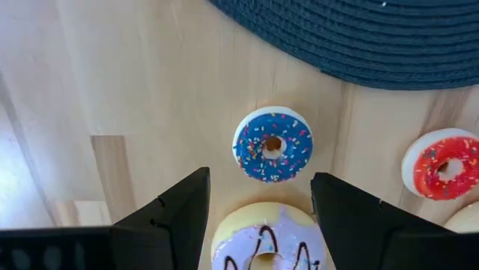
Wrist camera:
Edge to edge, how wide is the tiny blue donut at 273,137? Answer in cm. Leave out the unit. 4.7
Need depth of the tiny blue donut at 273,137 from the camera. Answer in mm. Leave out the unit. 148
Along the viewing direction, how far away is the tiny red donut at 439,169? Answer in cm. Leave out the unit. 15.6
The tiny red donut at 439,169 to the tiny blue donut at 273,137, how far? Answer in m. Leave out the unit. 0.112
